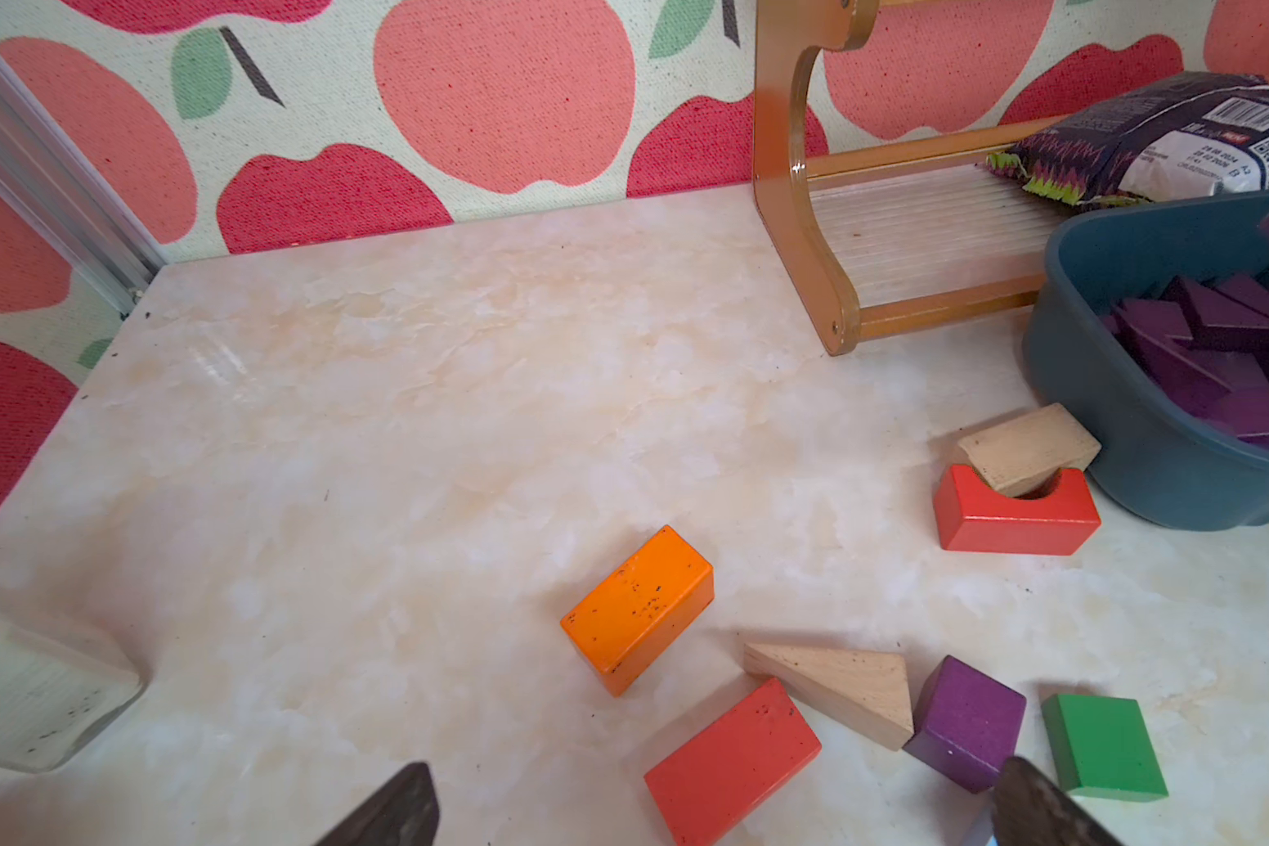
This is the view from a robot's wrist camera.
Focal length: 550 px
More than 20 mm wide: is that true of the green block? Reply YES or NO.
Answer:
YES
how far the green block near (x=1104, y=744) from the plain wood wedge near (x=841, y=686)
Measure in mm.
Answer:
95 mm
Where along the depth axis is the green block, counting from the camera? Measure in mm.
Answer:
196 mm
